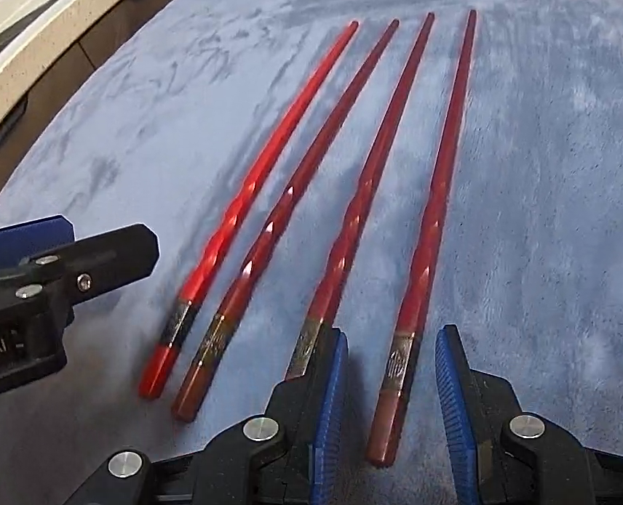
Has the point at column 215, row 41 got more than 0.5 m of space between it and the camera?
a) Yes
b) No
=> b
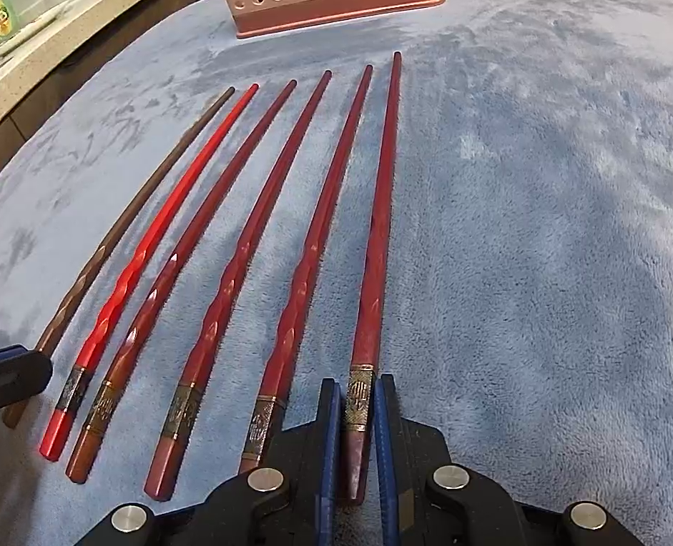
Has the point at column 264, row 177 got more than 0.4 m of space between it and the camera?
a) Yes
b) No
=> b
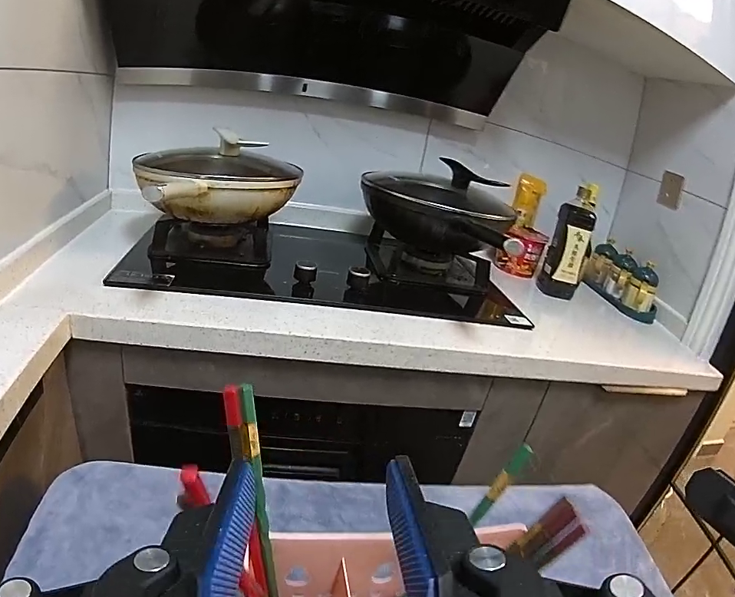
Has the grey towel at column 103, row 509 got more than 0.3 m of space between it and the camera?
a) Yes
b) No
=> a
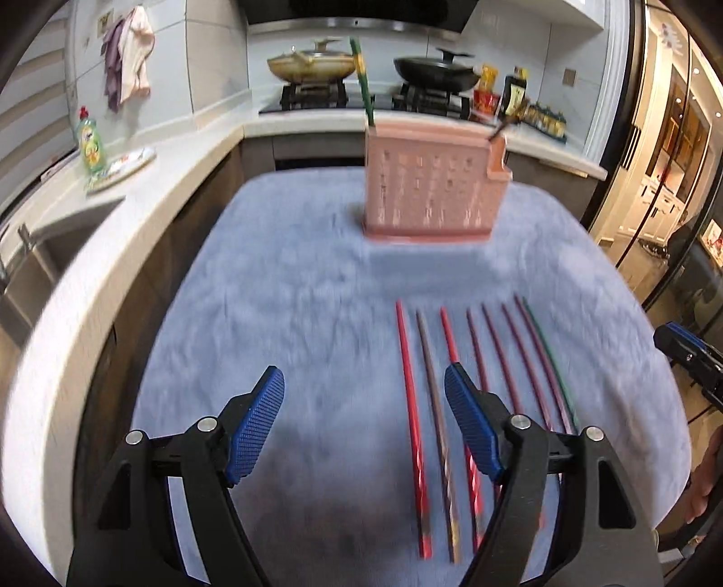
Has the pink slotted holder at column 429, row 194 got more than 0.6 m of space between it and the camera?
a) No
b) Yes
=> a
